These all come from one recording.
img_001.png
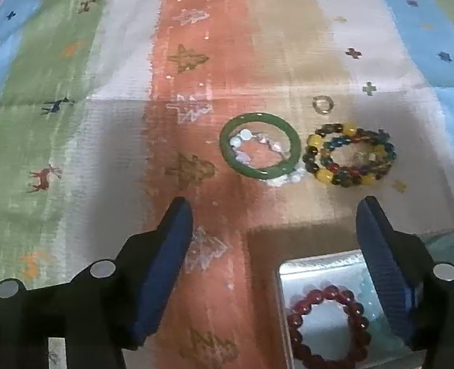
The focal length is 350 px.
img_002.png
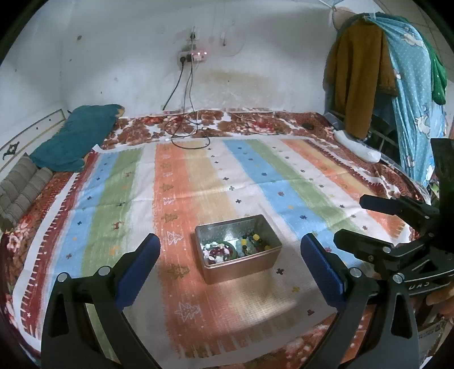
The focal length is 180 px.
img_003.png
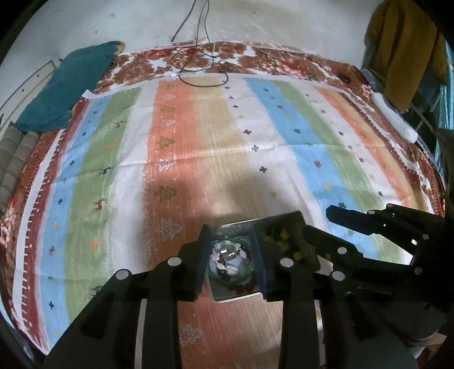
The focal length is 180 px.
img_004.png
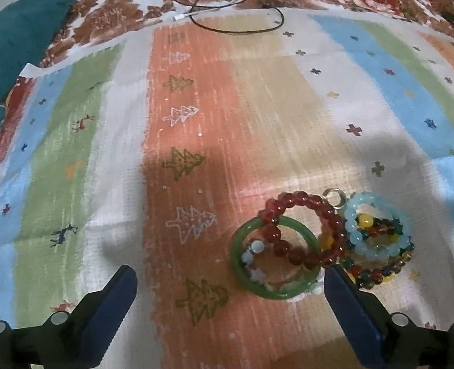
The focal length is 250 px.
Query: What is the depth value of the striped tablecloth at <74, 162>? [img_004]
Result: 261 mm
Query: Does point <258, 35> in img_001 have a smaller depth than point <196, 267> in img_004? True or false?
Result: False
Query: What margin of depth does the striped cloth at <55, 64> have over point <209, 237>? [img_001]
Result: 70 mm
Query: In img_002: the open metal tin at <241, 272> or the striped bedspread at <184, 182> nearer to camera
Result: The open metal tin
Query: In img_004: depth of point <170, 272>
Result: 188 mm
